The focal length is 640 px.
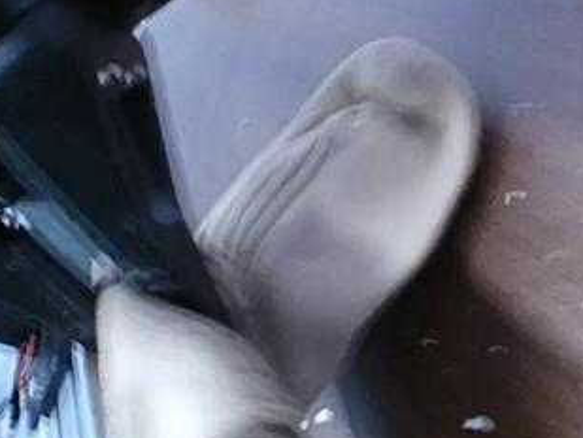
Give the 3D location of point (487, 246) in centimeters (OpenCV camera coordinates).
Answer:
(4.3, 0.6, 13.7)

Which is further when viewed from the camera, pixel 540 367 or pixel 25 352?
pixel 25 352

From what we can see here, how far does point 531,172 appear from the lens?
13.4 cm

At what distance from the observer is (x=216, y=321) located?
12.6cm

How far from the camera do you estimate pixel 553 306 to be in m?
0.12

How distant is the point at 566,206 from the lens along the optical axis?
0.12 m

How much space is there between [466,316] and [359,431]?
41 mm

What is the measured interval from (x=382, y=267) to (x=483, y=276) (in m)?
0.02

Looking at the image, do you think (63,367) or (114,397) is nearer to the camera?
(114,397)

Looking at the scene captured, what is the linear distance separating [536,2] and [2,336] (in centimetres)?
41.4

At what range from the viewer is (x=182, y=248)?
12.1 cm

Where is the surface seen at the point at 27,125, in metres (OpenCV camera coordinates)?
(-0.044, -0.015, 0.100)

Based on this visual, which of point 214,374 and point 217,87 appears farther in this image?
point 217,87

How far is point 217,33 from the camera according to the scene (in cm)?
37.8

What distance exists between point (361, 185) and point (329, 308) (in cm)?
3.1

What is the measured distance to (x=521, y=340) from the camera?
0.12 meters

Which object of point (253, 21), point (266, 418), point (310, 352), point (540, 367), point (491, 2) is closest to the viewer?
point (266, 418)

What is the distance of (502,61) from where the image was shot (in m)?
0.15

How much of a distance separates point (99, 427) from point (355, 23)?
0.23m

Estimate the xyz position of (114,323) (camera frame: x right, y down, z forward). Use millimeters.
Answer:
(-34, 19, 117)

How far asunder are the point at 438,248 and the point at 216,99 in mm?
206

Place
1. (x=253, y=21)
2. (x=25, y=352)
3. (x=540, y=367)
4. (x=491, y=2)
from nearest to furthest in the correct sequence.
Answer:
(x=540, y=367) → (x=491, y=2) → (x=253, y=21) → (x=25, y=352)

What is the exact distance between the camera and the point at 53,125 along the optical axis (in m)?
0.10
